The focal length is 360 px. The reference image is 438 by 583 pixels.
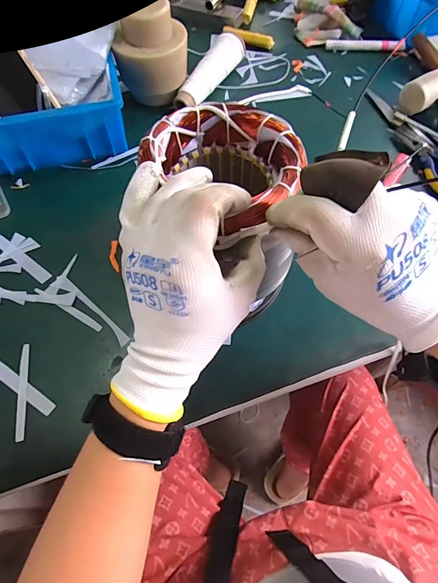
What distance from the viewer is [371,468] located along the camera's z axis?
20.50 inches

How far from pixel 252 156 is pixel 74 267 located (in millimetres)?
249

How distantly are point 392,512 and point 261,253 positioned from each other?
436mm

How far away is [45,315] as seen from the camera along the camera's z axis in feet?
1.33

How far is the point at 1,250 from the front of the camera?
0.45 meters

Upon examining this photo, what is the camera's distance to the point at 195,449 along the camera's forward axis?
76.4cm

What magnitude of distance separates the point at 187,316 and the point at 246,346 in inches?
7.22

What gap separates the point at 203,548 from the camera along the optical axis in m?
0.46

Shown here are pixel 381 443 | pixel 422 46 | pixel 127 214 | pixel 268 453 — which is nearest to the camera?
pixel 127 214

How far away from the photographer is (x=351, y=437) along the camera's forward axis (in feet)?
1.84

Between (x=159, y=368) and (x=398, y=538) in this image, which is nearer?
(x=159, y=368)

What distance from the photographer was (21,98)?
48.6 centimetres

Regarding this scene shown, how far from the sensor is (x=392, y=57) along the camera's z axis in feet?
2.22

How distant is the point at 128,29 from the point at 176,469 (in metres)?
0.66

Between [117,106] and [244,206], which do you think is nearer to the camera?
[244,206]

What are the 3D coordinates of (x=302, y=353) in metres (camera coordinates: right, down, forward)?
(0.089, 0.066, 0.384)

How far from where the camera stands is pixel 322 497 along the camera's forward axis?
0.55 metres

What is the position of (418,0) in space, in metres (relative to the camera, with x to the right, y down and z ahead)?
(0.350, -0.510, 0.628)

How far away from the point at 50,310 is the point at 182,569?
35.6 centimetres

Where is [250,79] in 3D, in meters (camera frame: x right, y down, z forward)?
(0.055, -0.370, 0.627)

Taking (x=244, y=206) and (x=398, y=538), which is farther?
(x=398, y=538)

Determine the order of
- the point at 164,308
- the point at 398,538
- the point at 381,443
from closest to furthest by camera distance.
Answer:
the point at 164,308 → the point at 398,538 → the point at 381,443

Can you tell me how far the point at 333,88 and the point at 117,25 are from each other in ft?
1.19
